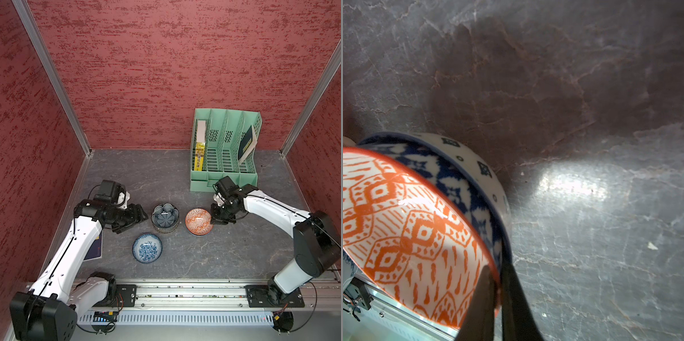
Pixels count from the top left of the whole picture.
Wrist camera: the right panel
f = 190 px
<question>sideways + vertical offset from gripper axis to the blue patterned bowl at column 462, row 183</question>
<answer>1.4 cm left and 4.7 cm up.</answer>
